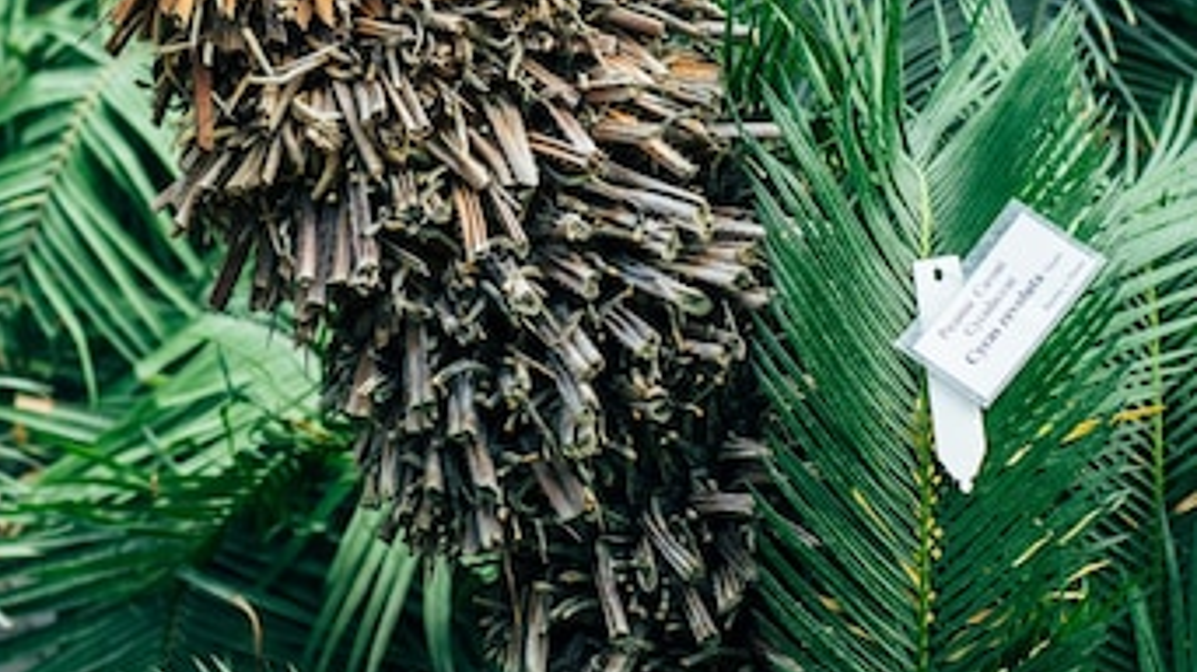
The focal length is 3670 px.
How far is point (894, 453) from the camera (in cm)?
188.3
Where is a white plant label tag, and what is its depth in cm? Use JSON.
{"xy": [939, 390], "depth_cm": 186.8}
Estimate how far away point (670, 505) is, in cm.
193.8
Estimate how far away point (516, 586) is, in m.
1.940
